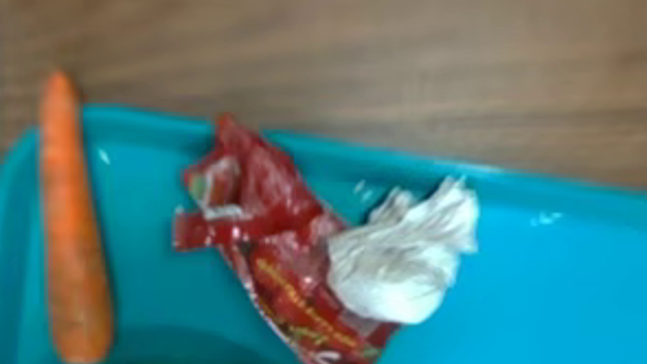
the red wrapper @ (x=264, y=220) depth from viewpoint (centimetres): 32.2
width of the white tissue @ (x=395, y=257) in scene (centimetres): 4.9
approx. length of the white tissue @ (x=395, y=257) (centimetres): 7.8
